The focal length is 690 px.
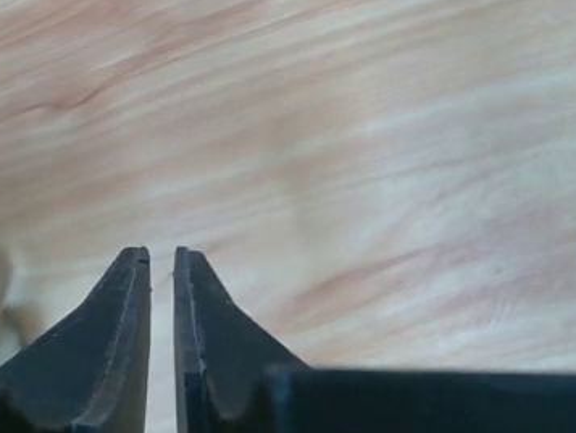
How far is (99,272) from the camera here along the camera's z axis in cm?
23.3

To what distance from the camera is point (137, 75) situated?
226 mm

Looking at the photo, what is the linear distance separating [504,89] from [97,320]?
16.0 centimetres

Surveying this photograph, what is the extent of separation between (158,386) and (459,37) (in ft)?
0.484

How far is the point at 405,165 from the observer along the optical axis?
22.3cm

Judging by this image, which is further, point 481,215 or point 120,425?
point 481,215

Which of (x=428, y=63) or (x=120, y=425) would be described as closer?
(x=120, y=425)

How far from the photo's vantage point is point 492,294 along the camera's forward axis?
0.736 ft

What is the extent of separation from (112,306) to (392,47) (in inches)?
5.70

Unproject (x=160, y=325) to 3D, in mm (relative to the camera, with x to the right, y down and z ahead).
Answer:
(-43, 37, 232)

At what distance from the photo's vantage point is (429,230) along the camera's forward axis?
0.224 m

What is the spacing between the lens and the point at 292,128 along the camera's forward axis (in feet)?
0.737

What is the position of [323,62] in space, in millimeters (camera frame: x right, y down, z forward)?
(10, -49, 222)

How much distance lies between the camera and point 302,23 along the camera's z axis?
222 mm

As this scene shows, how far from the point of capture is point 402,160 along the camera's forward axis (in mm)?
223

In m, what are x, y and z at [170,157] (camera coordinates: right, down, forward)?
(-0.040, -0.020, 0.228)

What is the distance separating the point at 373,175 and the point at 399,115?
0.78 inches

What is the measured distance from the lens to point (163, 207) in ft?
0.752

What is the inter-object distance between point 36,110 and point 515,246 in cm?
16.1

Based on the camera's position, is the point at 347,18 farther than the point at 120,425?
Yes

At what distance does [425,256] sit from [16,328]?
0.462 feet
